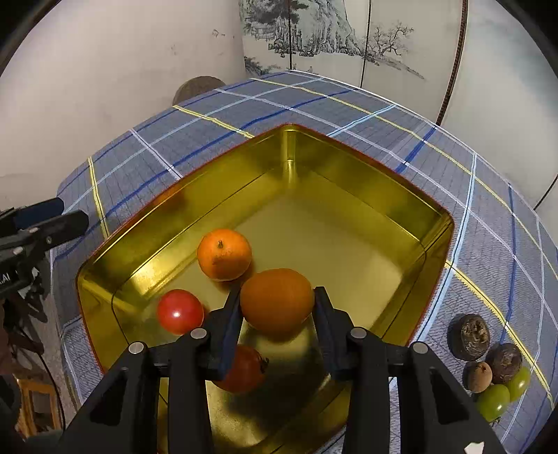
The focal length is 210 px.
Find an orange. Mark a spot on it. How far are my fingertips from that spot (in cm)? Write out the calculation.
Where the fingertips would meet: at (278, 296), depth ~ 12.9 cm
Orange: at (223, 251), depth ~ 13.5 cm
Forward = object depth - fingertip depth = 13.5 - 12.9 = 0.6 cm
Right of the fingertips ~ -3.5 cm
Down from the fingertips ~ -2.8 cm
Total distance = sqrt(forward**2 + right**2 + down**2) = sqrt(0.6**2 + (-3.5)**2 + (-2.8)**2) = 4.5 cm
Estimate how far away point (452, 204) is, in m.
0.191
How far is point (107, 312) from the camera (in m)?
0.127
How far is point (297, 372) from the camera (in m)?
0.117
